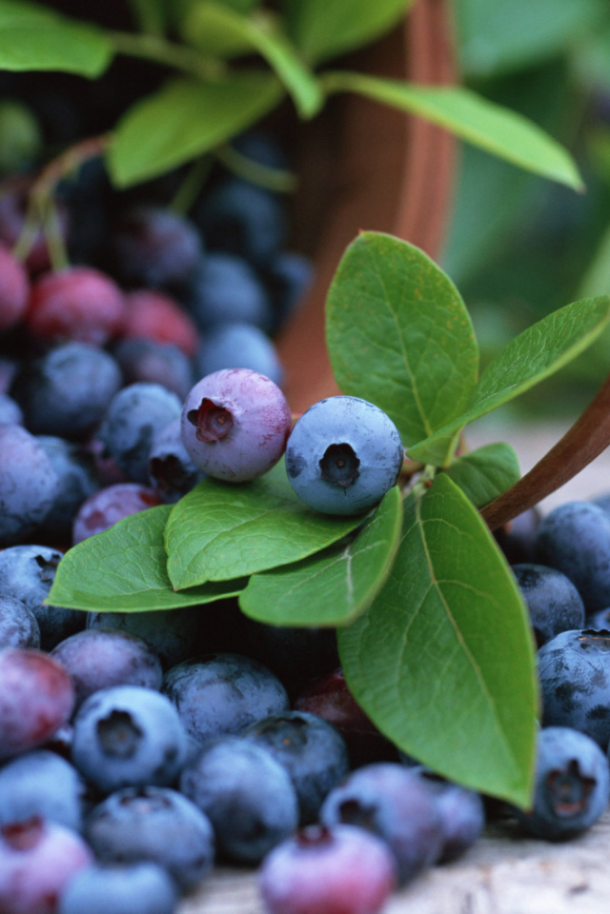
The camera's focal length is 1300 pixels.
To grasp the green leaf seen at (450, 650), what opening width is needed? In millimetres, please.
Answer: It's about 22 millimetres across.
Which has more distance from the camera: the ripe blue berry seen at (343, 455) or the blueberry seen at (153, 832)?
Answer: Looks like the ripe blue berry.
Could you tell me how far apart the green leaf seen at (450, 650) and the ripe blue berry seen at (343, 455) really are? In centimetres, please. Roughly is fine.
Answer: About 3 centimetres, straight-line.
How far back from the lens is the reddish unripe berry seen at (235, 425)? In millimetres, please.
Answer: 176 millimetres or so.
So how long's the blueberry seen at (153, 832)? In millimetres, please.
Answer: I'd say 14 millimetres.
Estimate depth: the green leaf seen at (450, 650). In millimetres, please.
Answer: I'd estimate 156 millimetres.
